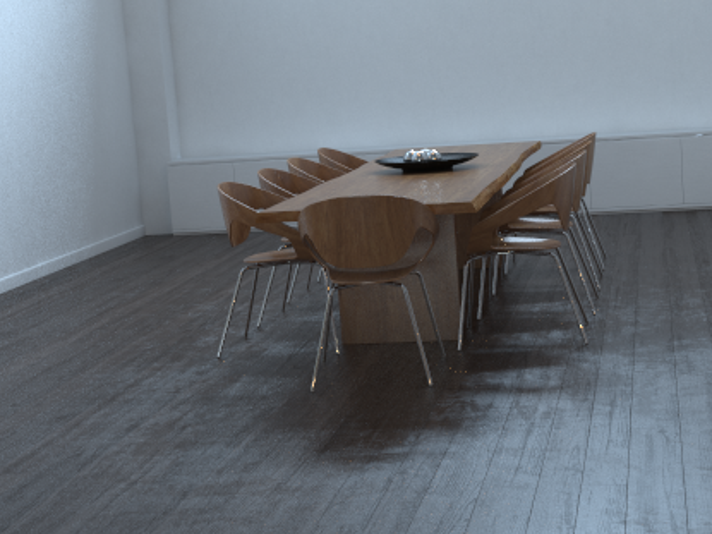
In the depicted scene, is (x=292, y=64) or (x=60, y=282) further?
(x=292, y=64)

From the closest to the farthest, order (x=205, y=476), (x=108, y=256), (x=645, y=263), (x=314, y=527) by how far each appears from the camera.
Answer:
(x=314, y=527) → (x=205, y=476) → (x=645, y=263) → (x=108, y=256)

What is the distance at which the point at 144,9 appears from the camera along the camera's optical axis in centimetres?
1286

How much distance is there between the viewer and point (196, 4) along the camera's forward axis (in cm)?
1308

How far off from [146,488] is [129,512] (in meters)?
0.27

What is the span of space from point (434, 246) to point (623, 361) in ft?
3.90

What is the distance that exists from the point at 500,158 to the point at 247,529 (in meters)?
4.66

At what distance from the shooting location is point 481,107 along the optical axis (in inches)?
502

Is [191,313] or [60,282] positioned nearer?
[191,313]

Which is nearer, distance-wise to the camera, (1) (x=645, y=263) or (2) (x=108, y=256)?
(1) (x=645, y=263)

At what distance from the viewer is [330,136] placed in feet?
42.7

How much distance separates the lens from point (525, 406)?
19.7ft

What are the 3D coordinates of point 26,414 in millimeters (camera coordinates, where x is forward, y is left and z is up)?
(6533, 1401, -629)

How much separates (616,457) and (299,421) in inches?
55.5

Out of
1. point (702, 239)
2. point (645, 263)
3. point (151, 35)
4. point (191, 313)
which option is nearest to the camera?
point (191, 313)

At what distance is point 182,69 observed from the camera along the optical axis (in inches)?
519

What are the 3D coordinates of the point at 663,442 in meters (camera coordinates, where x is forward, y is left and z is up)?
(5.32, -1.08, -0.62)

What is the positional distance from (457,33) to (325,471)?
793cm

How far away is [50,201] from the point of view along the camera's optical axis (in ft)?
36.7

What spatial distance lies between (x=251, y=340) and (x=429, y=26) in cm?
555

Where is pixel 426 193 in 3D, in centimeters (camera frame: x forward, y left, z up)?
(717, -33, 35)

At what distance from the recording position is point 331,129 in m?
13.0

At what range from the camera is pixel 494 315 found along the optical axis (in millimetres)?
8064
